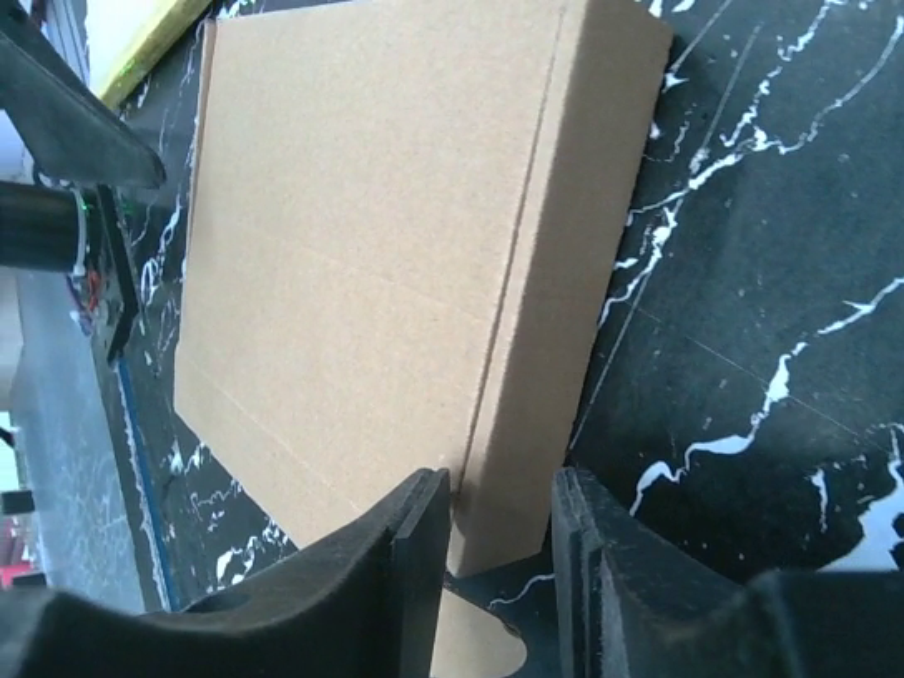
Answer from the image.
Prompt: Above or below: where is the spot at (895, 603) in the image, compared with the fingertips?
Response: Below.

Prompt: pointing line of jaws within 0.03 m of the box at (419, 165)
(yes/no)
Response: No.

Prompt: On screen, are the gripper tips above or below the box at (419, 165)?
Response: Below.

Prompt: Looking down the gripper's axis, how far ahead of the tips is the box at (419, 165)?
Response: 0.064 m.

